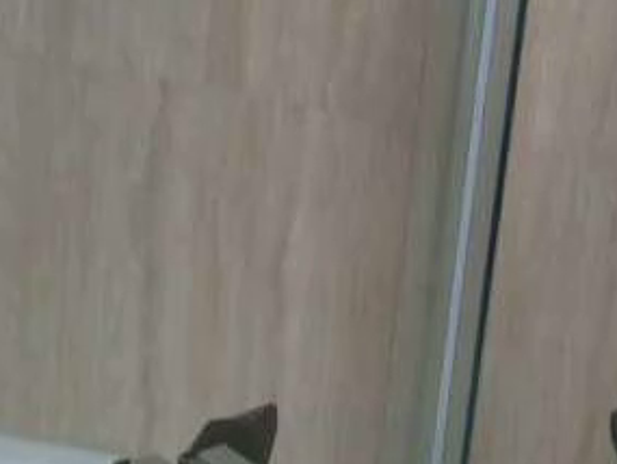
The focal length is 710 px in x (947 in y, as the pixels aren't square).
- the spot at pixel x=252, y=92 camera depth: 1041 mm
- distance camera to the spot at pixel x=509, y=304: 1048 mm
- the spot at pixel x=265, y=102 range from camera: 1041 mm
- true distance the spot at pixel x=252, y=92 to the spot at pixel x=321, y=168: 129 mm
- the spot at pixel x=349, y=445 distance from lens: 1085 mm
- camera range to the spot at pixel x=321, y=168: 1043 mm
